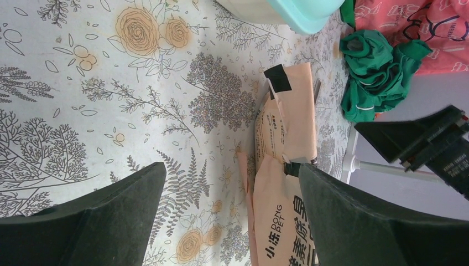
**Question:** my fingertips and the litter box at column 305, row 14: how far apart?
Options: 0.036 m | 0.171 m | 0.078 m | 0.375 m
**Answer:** 0.171 m

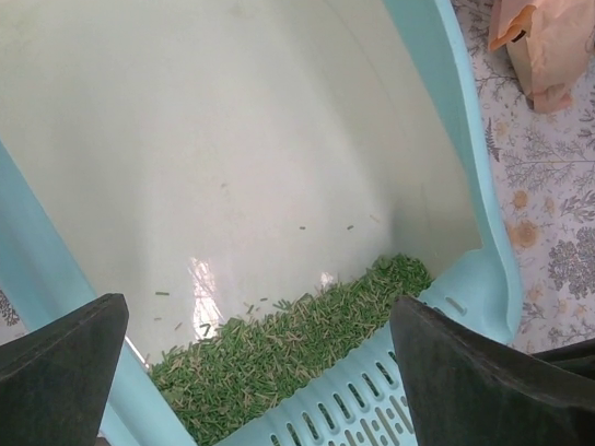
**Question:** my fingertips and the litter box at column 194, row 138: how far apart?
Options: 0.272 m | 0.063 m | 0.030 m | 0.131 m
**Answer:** 0.272 m

